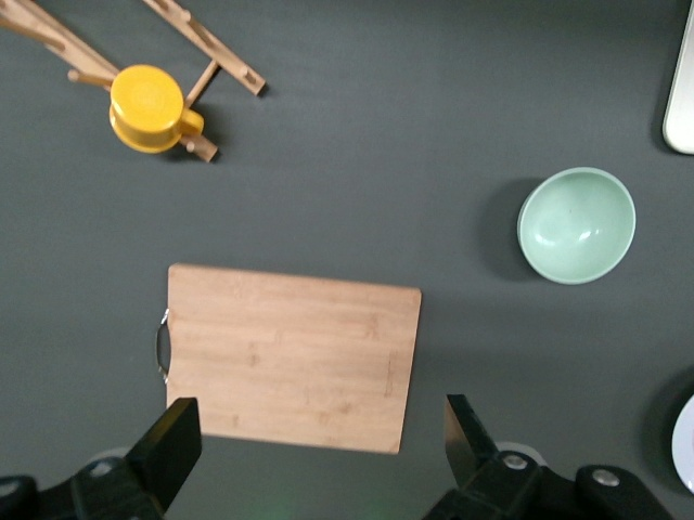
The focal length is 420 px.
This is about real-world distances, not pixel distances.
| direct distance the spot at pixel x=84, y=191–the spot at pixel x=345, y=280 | 35.8 cm |
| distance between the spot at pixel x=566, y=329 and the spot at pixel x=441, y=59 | 38.9 cm |
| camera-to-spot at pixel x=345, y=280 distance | 55.7 cm |
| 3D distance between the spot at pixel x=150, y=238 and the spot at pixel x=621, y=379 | 67.1 cm |
